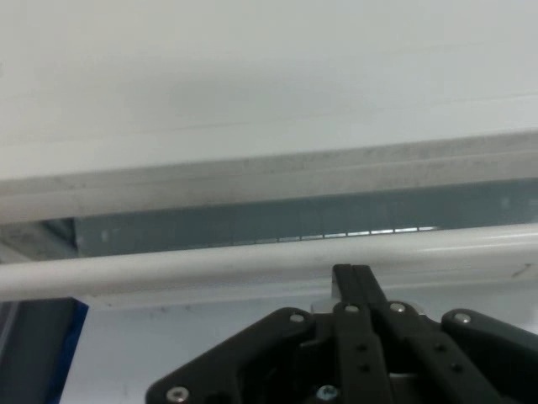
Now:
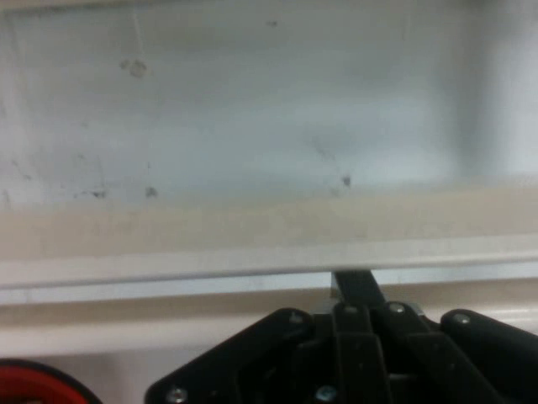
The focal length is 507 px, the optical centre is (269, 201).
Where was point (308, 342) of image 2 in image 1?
moved
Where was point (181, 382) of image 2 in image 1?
on the gripper
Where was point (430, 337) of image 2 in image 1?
on the gripper
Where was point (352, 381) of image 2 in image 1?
on the gripper
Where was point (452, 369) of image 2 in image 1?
on the gripper
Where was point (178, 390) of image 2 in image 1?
on the gripper
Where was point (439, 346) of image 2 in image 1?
on the gripper
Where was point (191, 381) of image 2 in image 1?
on the gripper
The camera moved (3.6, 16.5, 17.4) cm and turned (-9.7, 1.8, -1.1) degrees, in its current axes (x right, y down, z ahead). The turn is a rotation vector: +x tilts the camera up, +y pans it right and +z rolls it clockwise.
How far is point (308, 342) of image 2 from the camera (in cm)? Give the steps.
In image 1: it moved, so can't triangulate
Estimated depth ~ 12.7 cm
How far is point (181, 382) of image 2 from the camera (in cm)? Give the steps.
In image 1: it moves with the camera, so can't triangulate
Estimated depth ~ 10.5 cm
